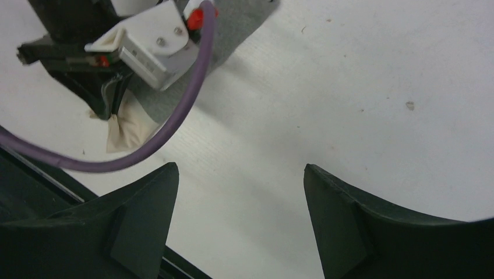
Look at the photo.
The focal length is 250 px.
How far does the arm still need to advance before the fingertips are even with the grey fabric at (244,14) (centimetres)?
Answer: 20.6 centimetres
